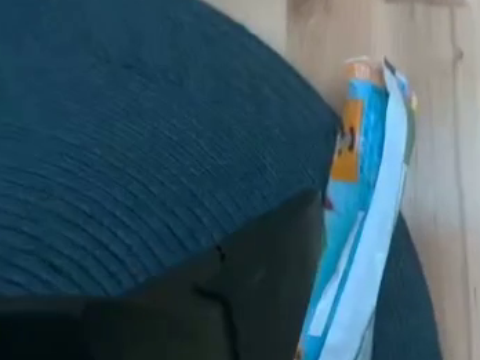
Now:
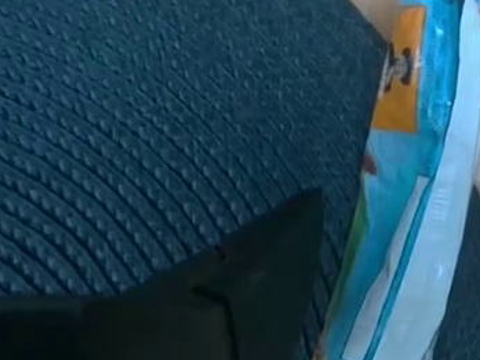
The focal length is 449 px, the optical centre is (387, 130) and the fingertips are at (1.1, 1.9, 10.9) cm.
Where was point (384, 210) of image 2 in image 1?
[337, 234]
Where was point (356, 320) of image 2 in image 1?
[318, 306]
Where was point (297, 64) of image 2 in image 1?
[278, 134]
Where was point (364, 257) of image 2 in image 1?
[324, 266]
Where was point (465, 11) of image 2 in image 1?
[390, 102]
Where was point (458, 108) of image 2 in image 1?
[383, 167]
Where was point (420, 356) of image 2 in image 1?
[360, 331]
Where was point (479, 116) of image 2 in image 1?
[400, 170]
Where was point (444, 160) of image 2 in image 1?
[375, 199]
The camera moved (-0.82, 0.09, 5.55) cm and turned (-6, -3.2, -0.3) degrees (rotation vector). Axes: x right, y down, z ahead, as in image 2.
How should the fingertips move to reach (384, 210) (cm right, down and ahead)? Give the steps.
Same point in image 1: (337, 234)
Lens distortion: small
Without the rotation = (337, 234) rotated by (6, 3.2, 0.3) degrees = (363, 185)
Parallax in y = 185 − 210 = -25 px
Pixels from centre = 185 − 130 = 55 px
Depth = (focal length × move down − pixels from centre × move ahead) / parallax = (449 × 0.09 − 55 × 5.55) / (-25) = (40.41 − 305.25) / (-25) = -264.84 / (-25) = 10.6 cm
Right of the camera = (x − centre x) × depth / focal length = (384 − 387) × 10.6 / 449 = -0.1 cm
Down from the camera = (y − centre y) × depth / focal length = (210 − 130) × 10.6 / 449 = 1.9 cm
Offset = (right, down, depth) − fingertips = (-0.1, 1.9, 10.6) − (1.1, 1.9, 10.9) = (-1.2, 0.0, -0.3) cm
Between the fingers? yes
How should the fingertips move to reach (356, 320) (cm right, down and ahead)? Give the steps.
Same point in image 1: (318, 306)
Lens distortion: small
Without the rotation = (318, 306) rotated by (6, 3.2, 0.3) degrees = (345, 252)
Parallax in y = 252 − 320 = -68 px
Pixels from centre = 252 − 130 = 122 px
Depth = (focal length × move down − pixels from centre × move ahead) / parallax = (449 × 0.09 − 122 × 5.55) / (-68) = (40.41 − 677.1) / (-68) = -636.69 / (-68) = 9.4 cm
Right of the camera = (x − centre x) × depth / focal length = (356 − 387) × 9.4 / 449 = -0.6 cm
Down from the camera = (y − centre y) × depth / focal length = (320 − 130) × 9.4 / 449 = 4.0 cm
Offset = (right, down, depth) − fingertips = (-0.6, 4.0, 9.4) − (1.1, 1.9, 10.9) = (-1.7, 2.1, -1.5) cm
Between the fingers? maybe
